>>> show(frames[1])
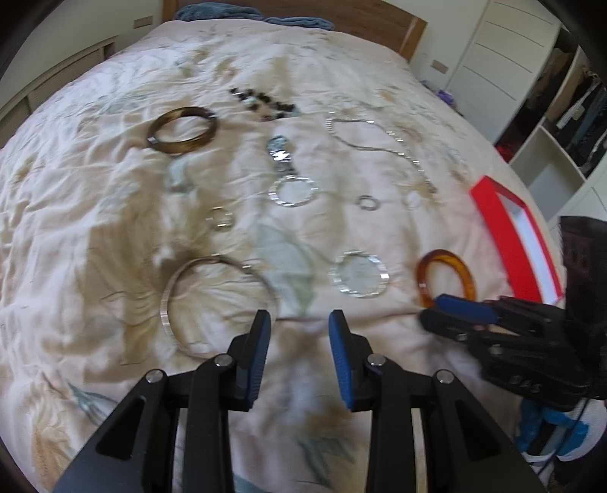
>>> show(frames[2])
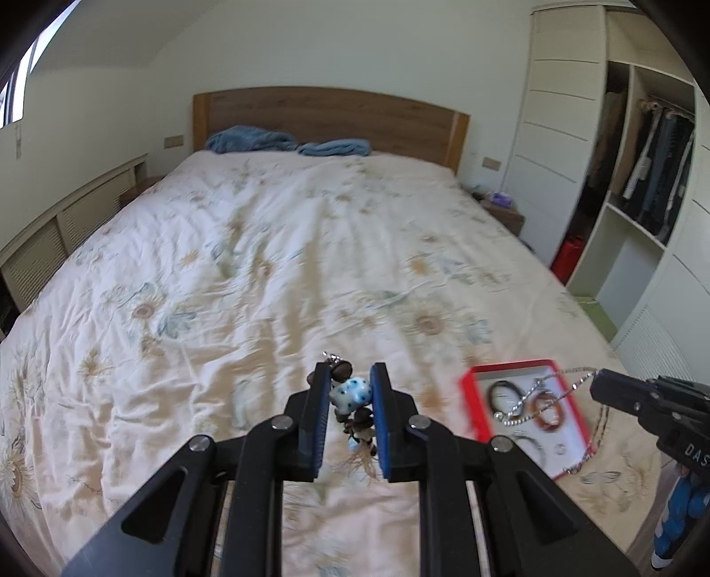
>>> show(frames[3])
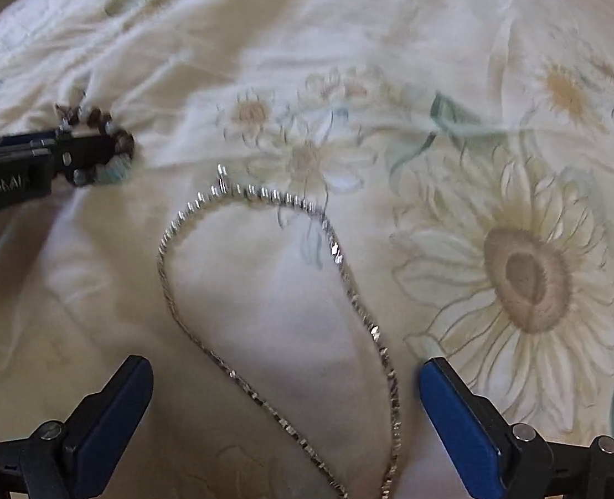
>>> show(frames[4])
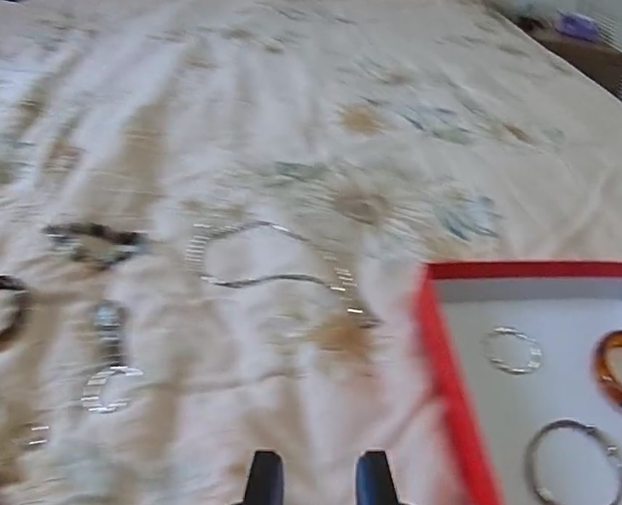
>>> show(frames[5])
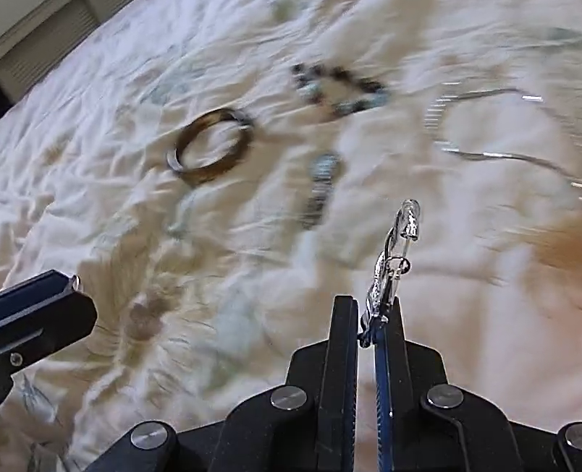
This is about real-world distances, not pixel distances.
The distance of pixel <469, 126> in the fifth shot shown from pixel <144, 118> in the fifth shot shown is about 31.2 cm.
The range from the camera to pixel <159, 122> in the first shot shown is 18.4 cm.
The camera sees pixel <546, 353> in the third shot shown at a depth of 11.1 cm.
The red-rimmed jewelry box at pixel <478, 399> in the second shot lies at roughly 32.8 cm from the camera.
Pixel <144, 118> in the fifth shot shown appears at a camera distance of 42.8 cm.
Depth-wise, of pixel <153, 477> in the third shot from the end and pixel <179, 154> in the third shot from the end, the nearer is pixel <153, 477> in the third shot from the end.
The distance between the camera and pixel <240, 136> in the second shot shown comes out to 114.8 cm.
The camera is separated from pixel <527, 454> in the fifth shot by 6.6 cm.
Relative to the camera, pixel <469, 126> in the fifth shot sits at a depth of 28.7 cm.
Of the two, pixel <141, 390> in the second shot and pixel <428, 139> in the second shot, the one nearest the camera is pixel <141, 390> in the second shot.
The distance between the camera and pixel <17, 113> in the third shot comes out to 17.4 cm.
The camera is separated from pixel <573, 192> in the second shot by 114.4 cm.
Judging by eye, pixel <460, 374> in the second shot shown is 39.9 cm from the camera.
